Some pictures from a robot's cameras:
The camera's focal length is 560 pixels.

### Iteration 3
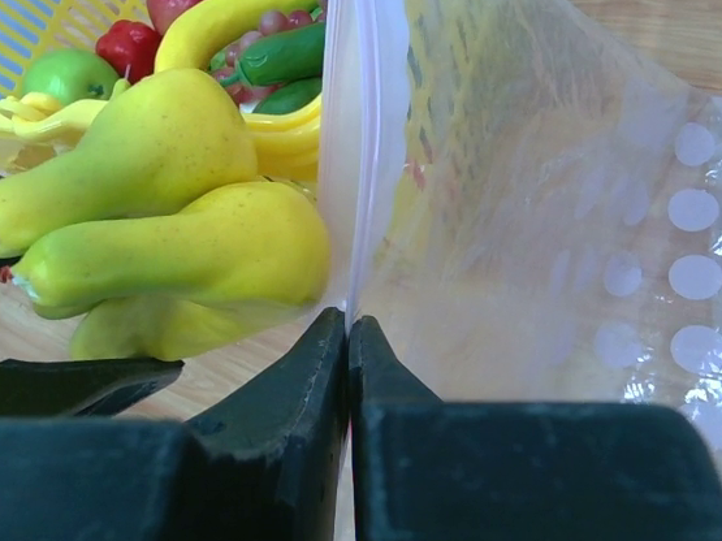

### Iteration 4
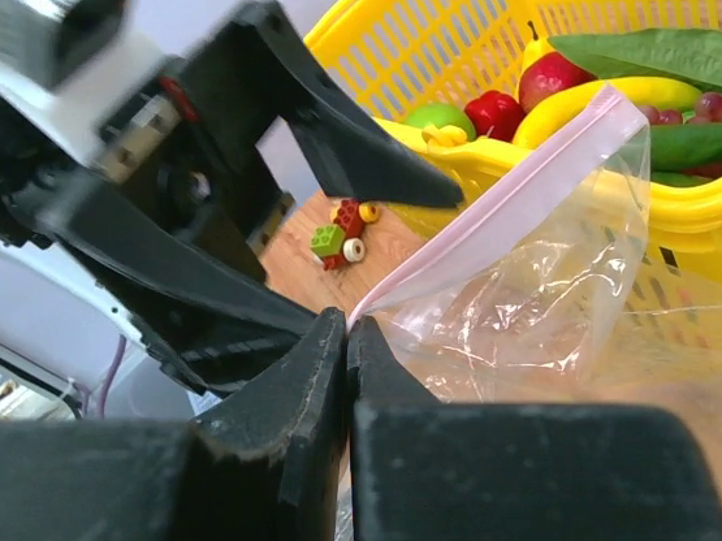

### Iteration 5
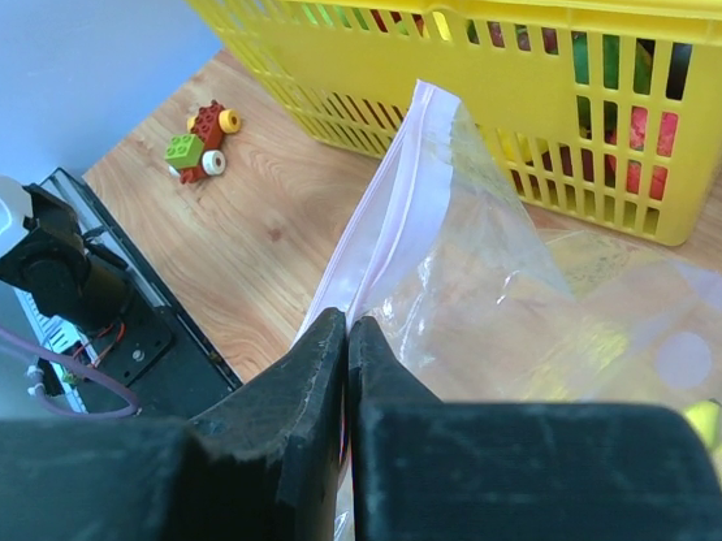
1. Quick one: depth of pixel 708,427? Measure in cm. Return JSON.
{"estimate_cm": 30.2}
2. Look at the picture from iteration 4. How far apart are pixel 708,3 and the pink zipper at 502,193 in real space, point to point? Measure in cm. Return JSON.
{"estimate_cm": 38.7}
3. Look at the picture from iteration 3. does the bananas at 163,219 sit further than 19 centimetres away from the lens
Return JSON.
{"estimate": false}
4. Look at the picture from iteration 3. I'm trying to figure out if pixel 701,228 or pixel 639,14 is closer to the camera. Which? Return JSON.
{"estimate": "pixel 701,228"}
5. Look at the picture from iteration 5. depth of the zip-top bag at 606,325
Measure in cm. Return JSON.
{"estimate_cm": 36.1}
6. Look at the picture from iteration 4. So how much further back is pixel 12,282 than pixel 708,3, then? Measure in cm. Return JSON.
{"estimate_cm": 34.0}
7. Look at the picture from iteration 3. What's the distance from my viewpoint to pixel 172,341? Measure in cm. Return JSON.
{"estimate_cm": 19.0}
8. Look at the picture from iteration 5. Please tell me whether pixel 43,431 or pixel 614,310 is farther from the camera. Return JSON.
{"estimate": "pixel 614,310"}
